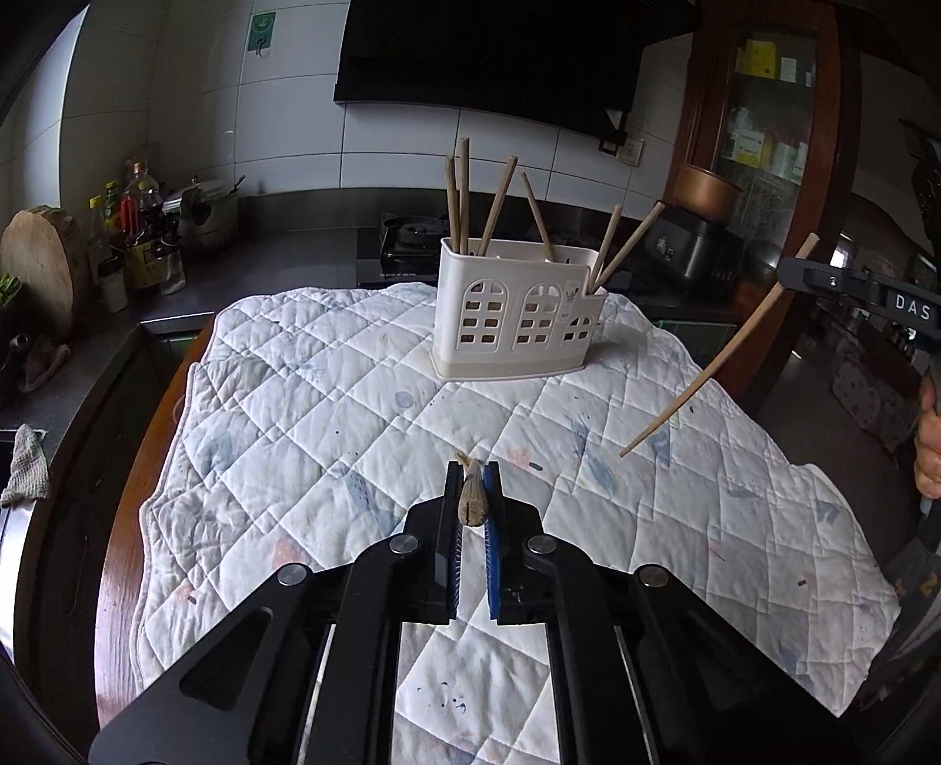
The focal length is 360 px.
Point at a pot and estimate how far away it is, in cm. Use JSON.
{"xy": [700, 192], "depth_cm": 79.8}
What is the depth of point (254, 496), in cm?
24.4
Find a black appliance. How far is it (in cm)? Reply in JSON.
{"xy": [697, 253], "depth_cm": 84.5}
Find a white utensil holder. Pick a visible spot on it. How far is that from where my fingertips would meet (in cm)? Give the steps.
Where the fingertips would meet: at (474, 475), depth ≈ 13.1 cm
White utensil holder: at (514, 314), depth ≈ 36.9 cm
Ahead = object depth - fingertip depth = 36.9 - 13.1 = 23.8 cm
Right of the fingertips ≈ 4.2 cm
Down from the fingertips ≈ -10.3 cm
Distance = √(ahead² + right² + down²) = √(23.8² + 4.2² + (-10.3)²) = 26.3 cm
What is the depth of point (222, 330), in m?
0.42
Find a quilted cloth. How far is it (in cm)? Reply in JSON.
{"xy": [318, 423], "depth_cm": 32.1}
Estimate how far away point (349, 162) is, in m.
0.86
